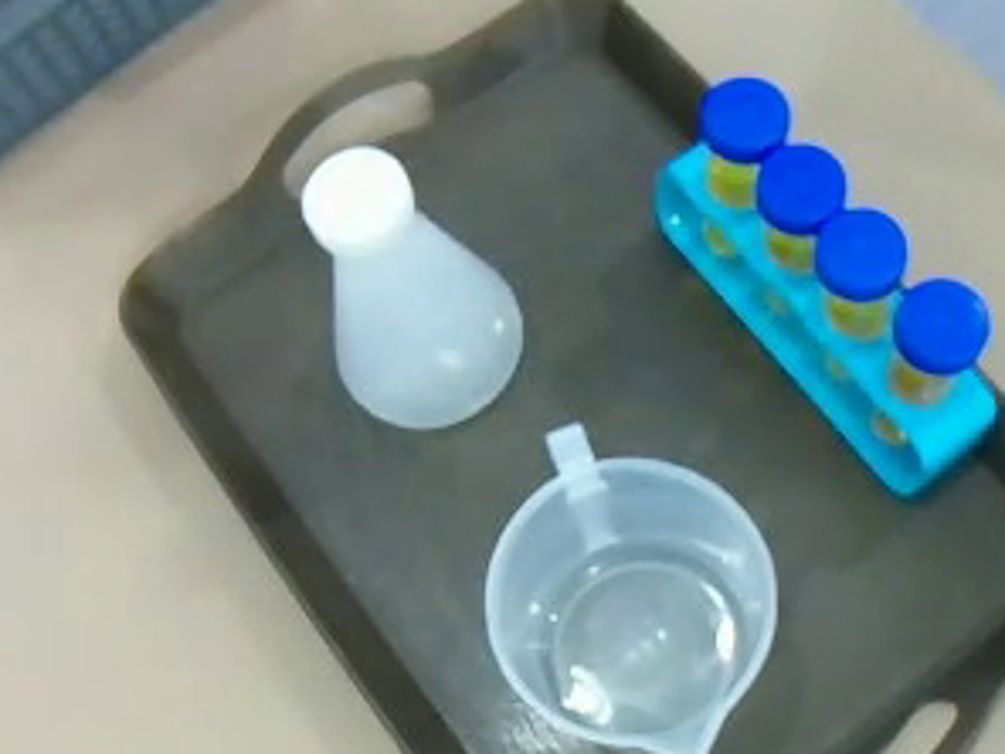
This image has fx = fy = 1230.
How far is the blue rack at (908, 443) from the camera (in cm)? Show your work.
Real size ≈ 17.3 cm
Opposite edges: (669, 167), (960, 457)
Size in the image = √((960 − 669)² + (457 − 167)²) = 411 px
Distance = focal length × real size / size in the image = 1230 × 17.3 / 411 = 51.8 cm
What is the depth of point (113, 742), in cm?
50.5
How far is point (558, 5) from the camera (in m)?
0.586
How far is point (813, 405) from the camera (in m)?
0.537
